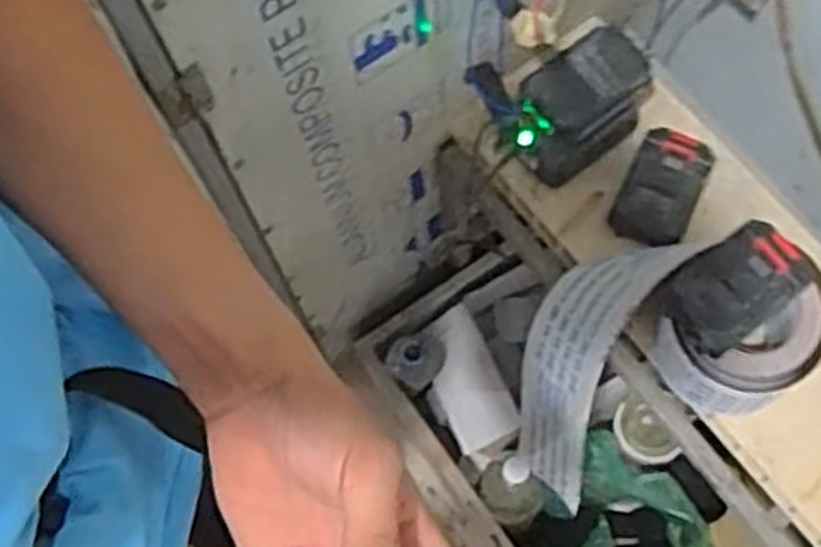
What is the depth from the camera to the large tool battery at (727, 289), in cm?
82.7
